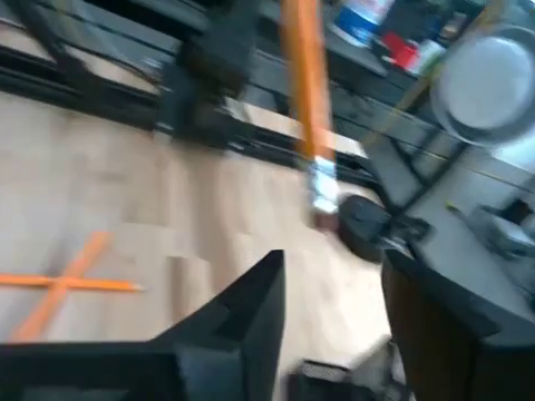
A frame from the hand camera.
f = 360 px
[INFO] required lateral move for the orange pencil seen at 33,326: left
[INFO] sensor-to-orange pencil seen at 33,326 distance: 270 millimeters
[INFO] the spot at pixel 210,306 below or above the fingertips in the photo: below
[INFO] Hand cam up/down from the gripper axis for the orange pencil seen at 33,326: down
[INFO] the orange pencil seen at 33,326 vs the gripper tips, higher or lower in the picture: lower
